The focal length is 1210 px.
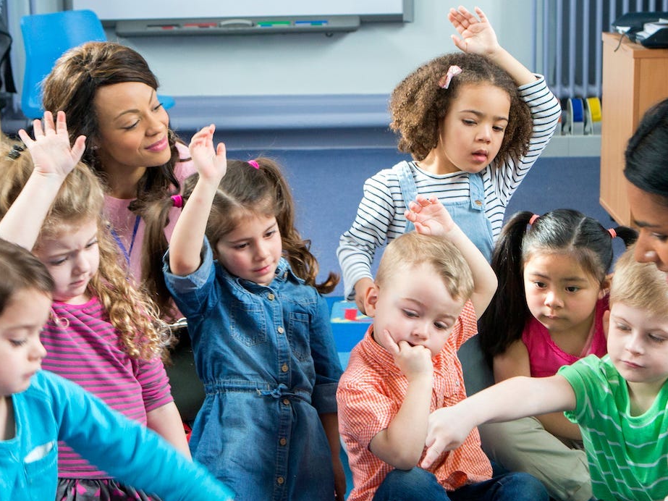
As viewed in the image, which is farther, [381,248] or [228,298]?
[381,248]

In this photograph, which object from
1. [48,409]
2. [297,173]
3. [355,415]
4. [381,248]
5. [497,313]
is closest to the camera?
[48,409]

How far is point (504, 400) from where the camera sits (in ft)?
5.87

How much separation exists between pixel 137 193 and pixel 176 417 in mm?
563

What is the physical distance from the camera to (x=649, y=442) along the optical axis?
1.84 m

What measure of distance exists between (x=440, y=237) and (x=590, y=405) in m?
0.37

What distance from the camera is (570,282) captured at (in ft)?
7.16

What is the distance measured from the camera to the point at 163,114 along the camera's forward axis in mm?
2377

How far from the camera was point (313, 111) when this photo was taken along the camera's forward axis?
5873mm

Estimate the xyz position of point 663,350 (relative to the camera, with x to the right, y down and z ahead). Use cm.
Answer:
(49, 15, 182)

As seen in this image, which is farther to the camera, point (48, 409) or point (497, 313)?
point (497, 313)

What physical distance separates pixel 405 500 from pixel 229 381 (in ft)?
1.41

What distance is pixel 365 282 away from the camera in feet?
7.28

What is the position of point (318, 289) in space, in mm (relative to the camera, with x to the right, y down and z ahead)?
(-28, 72, 2257)

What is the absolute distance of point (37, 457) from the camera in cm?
160

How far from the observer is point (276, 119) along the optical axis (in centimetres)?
584

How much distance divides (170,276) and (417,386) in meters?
0.46

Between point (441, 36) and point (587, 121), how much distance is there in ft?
2.66

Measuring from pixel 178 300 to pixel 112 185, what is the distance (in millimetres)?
446

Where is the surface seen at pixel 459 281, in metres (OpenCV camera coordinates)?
(0.20, 0.05, 1.89)

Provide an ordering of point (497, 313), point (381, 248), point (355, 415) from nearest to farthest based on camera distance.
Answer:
point (355, 415)
point (497, 313)
point (381, 248)

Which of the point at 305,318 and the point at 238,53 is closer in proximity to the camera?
the point at 305,318

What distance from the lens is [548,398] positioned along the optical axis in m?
1.82
